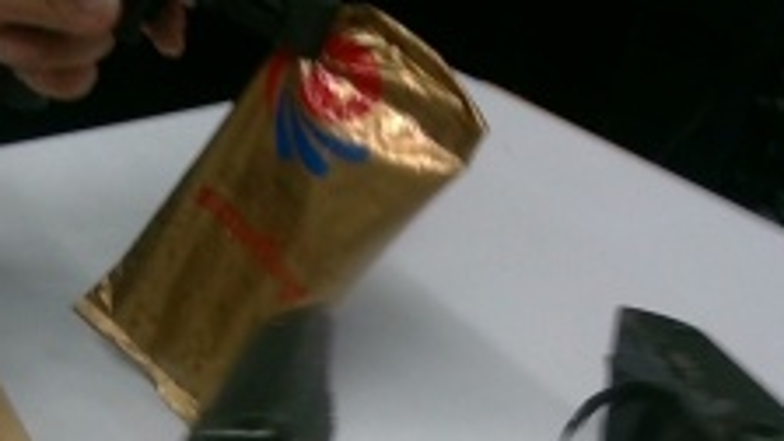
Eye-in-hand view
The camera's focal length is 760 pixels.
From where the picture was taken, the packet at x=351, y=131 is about 28.6 centimetres away.
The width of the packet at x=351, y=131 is 8.6 centimetres.
